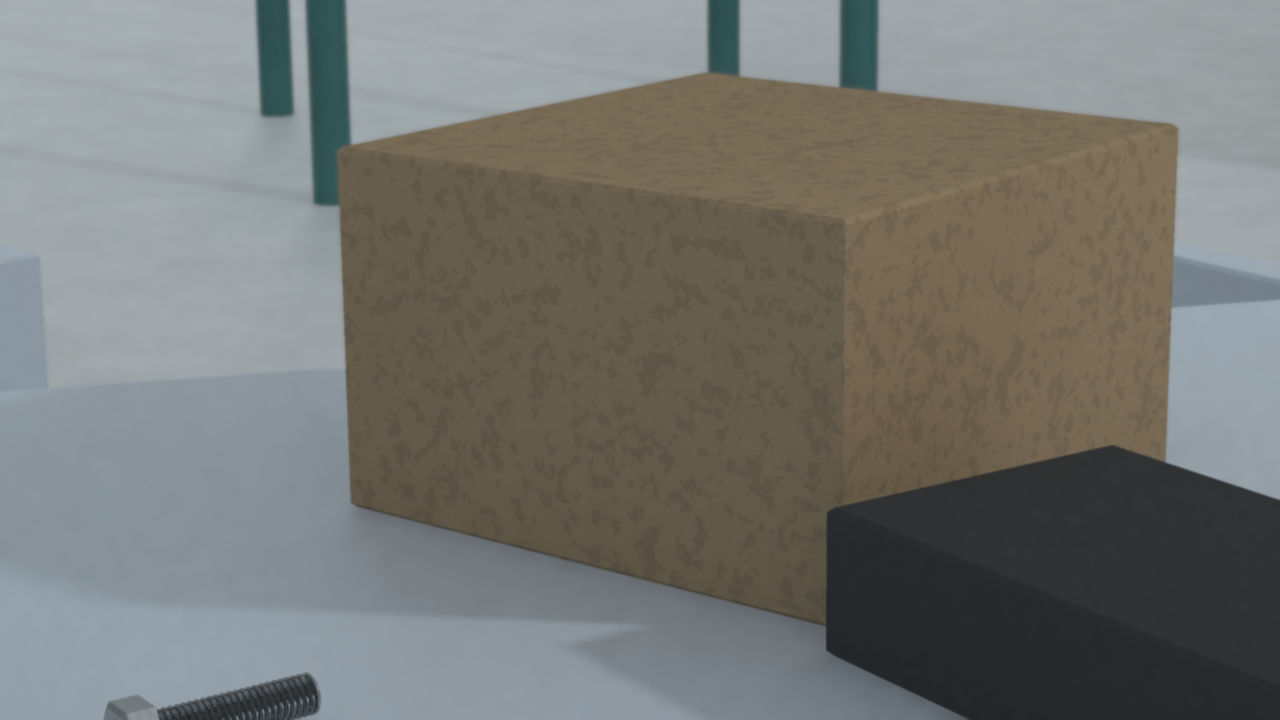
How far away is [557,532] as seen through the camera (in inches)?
17.34

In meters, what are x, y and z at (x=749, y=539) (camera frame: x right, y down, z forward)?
(0.017, 0.027, 0.416)

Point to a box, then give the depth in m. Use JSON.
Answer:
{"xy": [743, 317], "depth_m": 0.408}

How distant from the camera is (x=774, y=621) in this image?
41.3cm

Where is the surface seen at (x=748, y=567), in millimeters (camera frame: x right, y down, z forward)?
(16, 31, 417)

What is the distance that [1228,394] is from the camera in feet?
1.751

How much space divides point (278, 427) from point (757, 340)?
0.463 ft

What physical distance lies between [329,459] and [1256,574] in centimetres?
19.2

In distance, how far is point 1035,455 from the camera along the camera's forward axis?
446 mm

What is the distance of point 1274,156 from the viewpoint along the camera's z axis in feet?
6.697

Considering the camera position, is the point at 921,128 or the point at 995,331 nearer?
the point at 995,331

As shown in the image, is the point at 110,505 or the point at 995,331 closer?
the point at 995,331

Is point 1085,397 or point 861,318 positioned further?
point 1085,397

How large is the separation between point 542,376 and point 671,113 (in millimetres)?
69

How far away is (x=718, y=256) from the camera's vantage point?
408 mm

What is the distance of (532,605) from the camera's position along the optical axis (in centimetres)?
42.1

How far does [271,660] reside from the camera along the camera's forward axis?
0.400 meters

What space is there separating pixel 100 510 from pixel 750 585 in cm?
12.1
